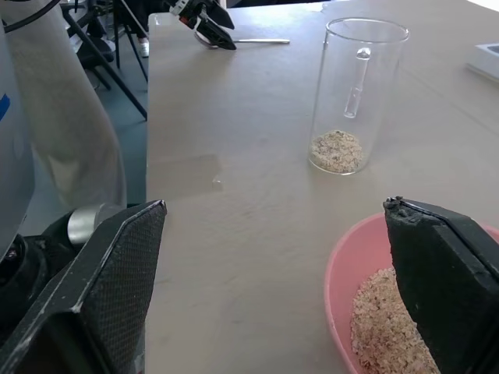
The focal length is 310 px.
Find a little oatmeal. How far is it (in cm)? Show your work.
Pixel: (337, 151)
Edge pixels: (309, 151), (362, 151)
Size in pixels = 362 - 309 = 53 px
Physical size ≈ 5.2 cm
Distance from the camera = focal length * physical size / size in pixels = 310 * 5.2 / 53 = 30.4 cm
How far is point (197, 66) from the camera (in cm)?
49.8
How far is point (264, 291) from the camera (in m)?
0.218
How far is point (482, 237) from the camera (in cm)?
6.7
